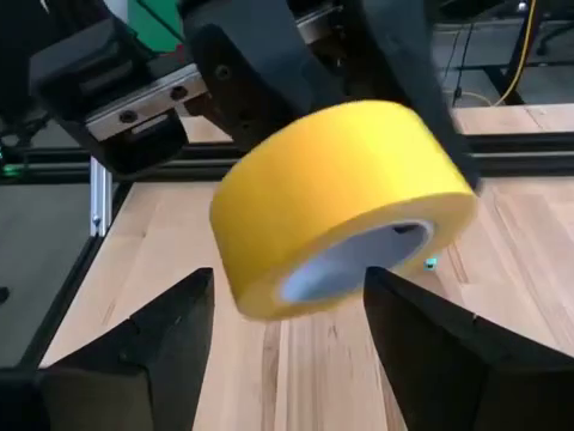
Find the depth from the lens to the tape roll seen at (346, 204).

The depth is 0.074 m.

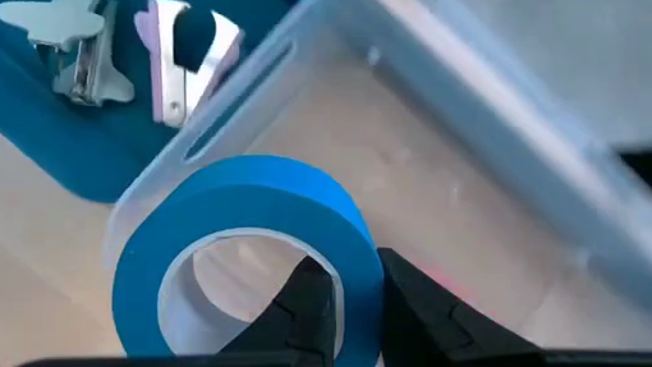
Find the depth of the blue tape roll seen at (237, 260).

The depth is 0.199 m.

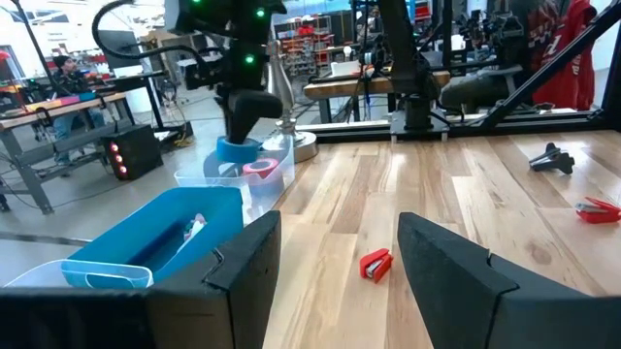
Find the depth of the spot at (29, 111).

The depth is 2.603 m.

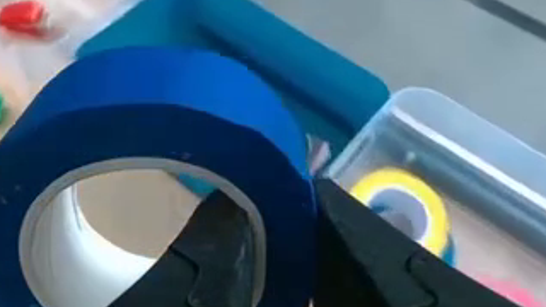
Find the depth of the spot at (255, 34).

The depth is 0.419 m.

